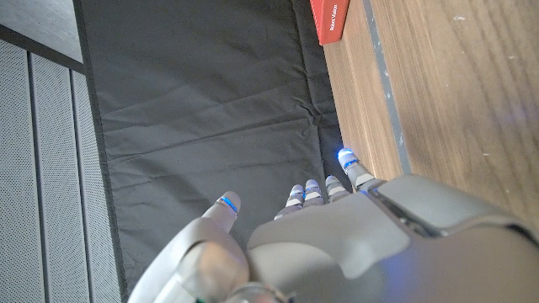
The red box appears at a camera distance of 29.8 cm.
